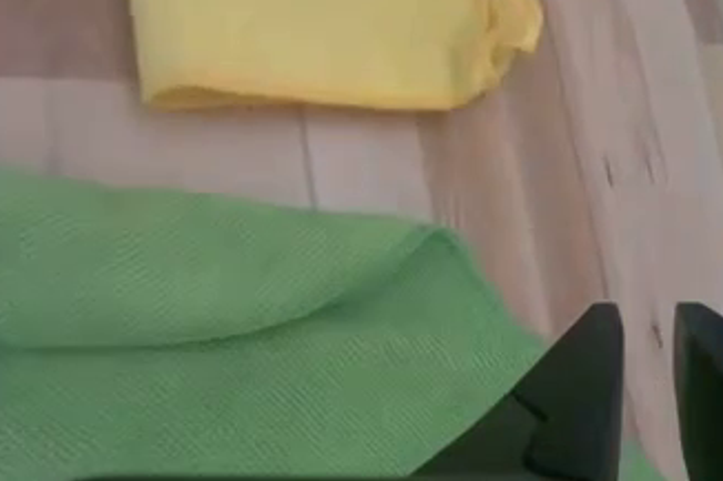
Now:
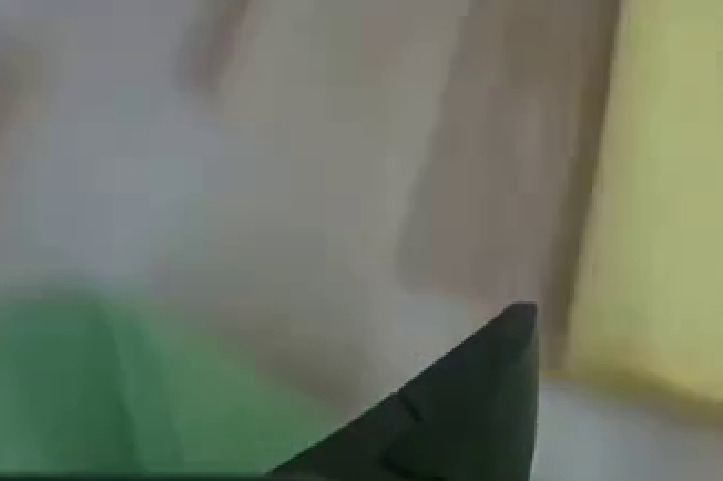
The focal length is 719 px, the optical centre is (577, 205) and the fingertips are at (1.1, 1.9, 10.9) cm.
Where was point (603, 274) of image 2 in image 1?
[153, 25]
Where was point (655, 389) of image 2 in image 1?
[224, 101]
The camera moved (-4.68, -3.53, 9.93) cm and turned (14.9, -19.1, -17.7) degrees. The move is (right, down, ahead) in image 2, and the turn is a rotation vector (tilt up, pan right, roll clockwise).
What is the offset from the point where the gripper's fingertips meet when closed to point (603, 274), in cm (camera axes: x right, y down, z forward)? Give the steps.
Same point in image 1: (153, 25)
Lens distortion: small
Corrected for the turn = (153, 25) rotated by (-14.9, 19.1, 17.7) degrees = (475, 156)
Disparity in x = 475 − 603 = -128 px
Pixels from centre = 475 − 577 = -102 px
Depth = (focal length × move right − pixels from centre × move ahead) / disparity = (719 × (-4.68) − (-102) × 9.93) / (-128) = (-3364.92 − (-1012.86)) / (-128) = -2352.06 / (-128) = 18.4 cm
Right of the camera = (x − centre x) × depth / focal length = (603 − 577) × 18.4 / 719 = 0.7 cm
Down from the camera = (y − centre y) × depth / focal length = (274 − 205) × 18.4 / 719 = 1.8 cm
Offset = (right, down, depth) − fingertips = (0.7, 1.8, 18.4) − (1.1, 1.9, 10.9) = (-0.4, -0.1, 7.5) cm
If I closed now, would that point be between the fingertips? no
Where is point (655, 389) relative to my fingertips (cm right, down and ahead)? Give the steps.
Same point in image 1: (224, 101)
Lens distortion: small
Corrected for the turn = (224, 101) rotated by (-14.9, 19.1, 17.7) degrees = (504, 232)
Disparity in y = 232 − 389 = -157 px
Pixels from centre = 232 − 205 = 27 px
Depth = (focal length × move down − pixels from centre × move ahead) / disparity = (719 × (-3.53) − 27 × 9.93) / (-157) = (-2538.07 − 268.11) / (-157) = -2806.18 / (-157) = 17.9 cm
Right of the camera = (x − centre x) × depth / focal length = (655 − 577) × 17.9 / 719 = 1.9 cm
Down from the camera = (y − centre y) × depth / focal length = (389 − 205) × 17.9 / 719 = 4.6 cm
Offset = (right, down, depth) − fingertips = (1.9, 4.6, 17.9) − (1.1, 1.9, 10.9) = (0.8, 2.7, 7.0) cm
If I closed now, would that point be between the fingertips? no
